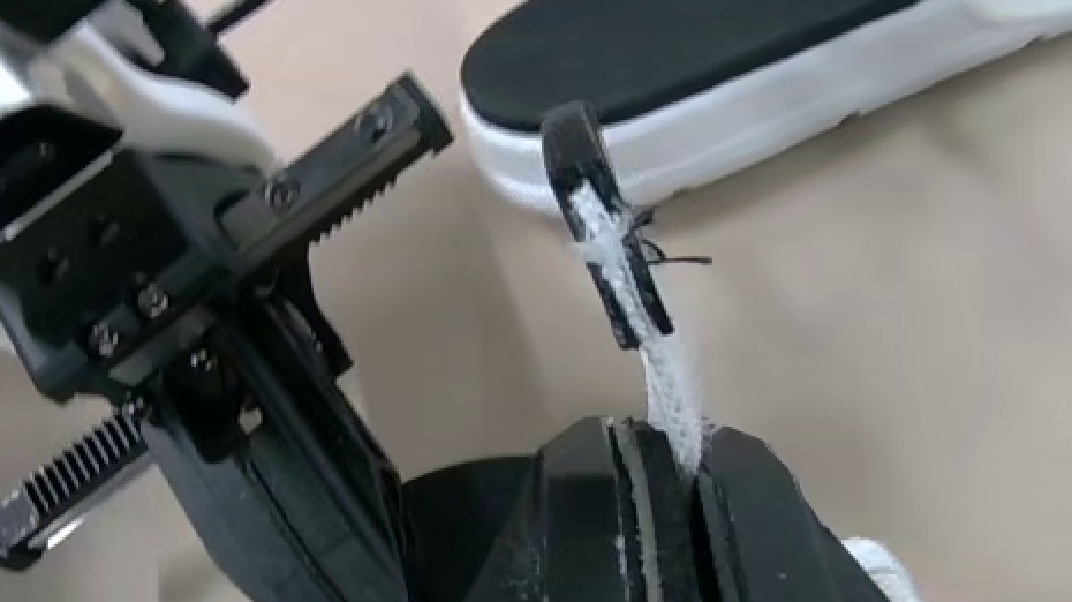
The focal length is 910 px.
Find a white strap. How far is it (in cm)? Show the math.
Location: (623, 273)
Edge pixels: (559, 111), (702, 446)
Size in pixels = sqrt((702 - 559)^2 + (446 - 111)^2) = 364 px
True size: about 3.3 cm
Depth = focal length * true size / size in pixels = 910 * 3.3 / 364 = 8.2 cm
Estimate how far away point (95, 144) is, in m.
0.13
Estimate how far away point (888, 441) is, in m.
0.17
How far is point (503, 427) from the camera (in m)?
0.20
